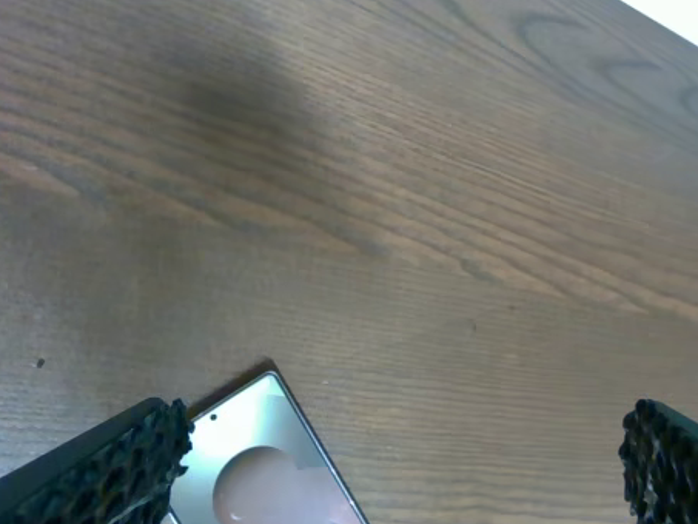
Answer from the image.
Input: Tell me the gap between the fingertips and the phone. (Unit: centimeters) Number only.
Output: 20.9
